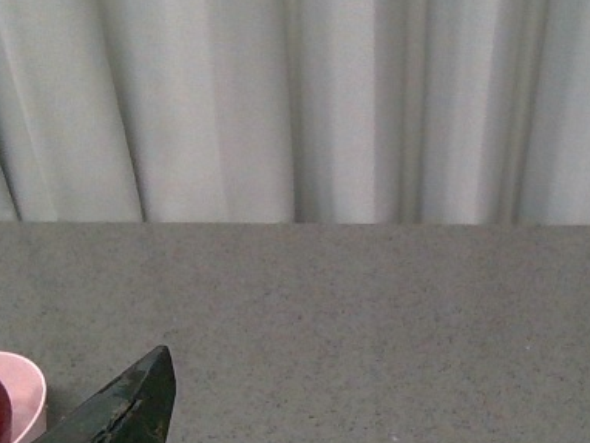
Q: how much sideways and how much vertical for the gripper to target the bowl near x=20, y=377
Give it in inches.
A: left 10.2 / down 9.8
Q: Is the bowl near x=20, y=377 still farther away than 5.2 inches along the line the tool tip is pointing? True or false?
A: True
